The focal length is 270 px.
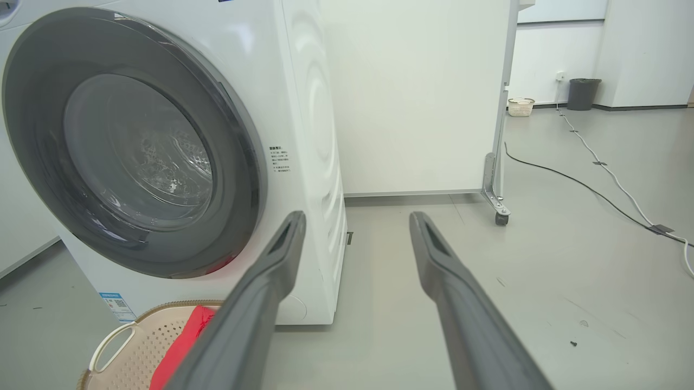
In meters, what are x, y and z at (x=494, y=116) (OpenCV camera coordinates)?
(0.551, -0.364, 0.961)

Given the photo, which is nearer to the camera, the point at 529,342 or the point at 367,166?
the point at 529,342

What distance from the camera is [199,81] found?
36.7 centimetres

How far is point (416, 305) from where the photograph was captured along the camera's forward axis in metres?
0.71

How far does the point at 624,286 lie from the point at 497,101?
0.68m

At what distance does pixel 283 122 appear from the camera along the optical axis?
1.416ft

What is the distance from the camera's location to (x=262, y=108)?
42.1cm

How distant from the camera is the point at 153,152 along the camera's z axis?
503 mm

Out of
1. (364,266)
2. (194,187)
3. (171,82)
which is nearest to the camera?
(171,82)

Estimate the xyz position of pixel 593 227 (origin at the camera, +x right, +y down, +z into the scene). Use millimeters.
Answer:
(868, 45, 890)

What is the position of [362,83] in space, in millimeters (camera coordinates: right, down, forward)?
(63, -475, 951)

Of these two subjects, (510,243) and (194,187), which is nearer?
(194,187)

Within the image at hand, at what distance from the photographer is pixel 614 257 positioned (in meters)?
0.75

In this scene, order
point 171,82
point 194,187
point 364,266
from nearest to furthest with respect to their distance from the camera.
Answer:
1. point 171,82
2. point 194,187
3. point 364,266

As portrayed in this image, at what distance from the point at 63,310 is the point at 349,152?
3.754 ft

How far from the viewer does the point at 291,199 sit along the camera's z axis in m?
0.49

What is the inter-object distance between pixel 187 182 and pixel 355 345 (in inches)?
20.23

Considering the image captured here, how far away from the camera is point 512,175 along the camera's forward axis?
135.0cm

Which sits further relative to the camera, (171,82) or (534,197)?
(534,197)

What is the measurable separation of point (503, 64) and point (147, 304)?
129.2 centimetres

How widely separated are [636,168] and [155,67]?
1934 millimetres

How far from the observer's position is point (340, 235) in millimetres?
838

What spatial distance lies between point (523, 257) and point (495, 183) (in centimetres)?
39.2
